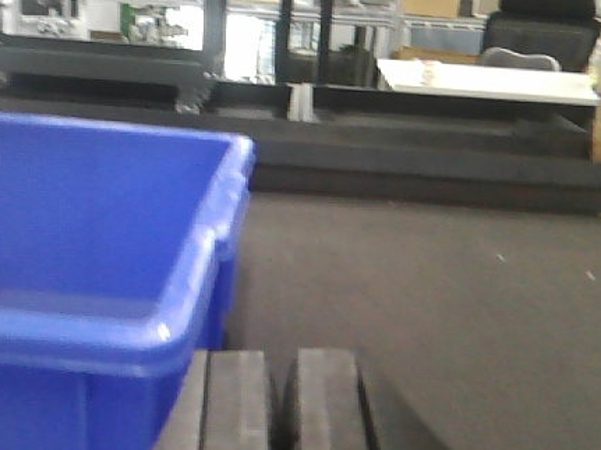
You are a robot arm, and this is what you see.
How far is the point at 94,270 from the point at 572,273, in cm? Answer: 53.0
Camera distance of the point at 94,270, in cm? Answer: 61.9
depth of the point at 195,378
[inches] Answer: 4.2
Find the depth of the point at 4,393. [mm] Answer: 293
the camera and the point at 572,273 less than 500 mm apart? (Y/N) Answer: N
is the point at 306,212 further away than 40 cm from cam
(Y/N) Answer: Y
